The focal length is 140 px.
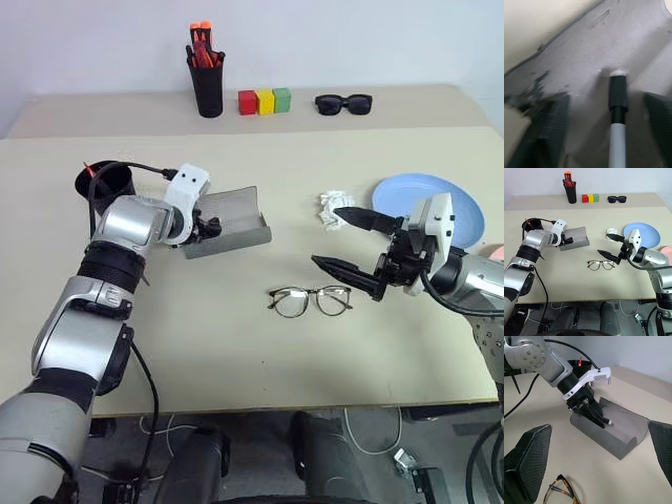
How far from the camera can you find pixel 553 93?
0.10m

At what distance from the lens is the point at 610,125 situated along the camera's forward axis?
8.8 centimetres

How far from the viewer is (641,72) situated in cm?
11.6

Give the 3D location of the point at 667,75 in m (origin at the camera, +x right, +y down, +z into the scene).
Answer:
(0.069, -0.007, 0.115)

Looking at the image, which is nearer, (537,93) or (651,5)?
(537,93)

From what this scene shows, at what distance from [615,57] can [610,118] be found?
0.180 feet

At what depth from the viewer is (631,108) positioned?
10.5 cm

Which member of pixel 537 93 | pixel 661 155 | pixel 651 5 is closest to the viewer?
pixel 661 155

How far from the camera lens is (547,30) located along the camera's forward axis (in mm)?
125

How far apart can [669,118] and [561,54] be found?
0.09 meters

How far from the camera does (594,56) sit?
115 millimetres

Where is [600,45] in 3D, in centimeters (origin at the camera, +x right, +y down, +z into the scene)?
(1.1, -3.4, 12.0)

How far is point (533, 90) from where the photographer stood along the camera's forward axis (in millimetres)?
95

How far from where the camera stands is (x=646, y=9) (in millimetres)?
133

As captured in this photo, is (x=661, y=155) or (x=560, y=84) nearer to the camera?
(x=661, y=155)

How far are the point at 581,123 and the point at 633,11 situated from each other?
4.49 inches

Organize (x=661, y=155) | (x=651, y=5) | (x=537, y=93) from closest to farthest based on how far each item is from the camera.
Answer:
(x=661, y=155) → (x=537, y=93) → (x=651, y=5)

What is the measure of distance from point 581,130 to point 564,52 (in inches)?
2.42

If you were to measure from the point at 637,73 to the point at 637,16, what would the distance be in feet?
0.19

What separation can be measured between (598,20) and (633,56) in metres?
0.04

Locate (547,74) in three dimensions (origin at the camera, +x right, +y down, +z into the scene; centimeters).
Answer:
(-3.0, -0.7, 10.2)

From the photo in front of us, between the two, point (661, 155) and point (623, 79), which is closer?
point (661, 155)

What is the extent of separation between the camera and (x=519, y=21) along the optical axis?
13.1 cm
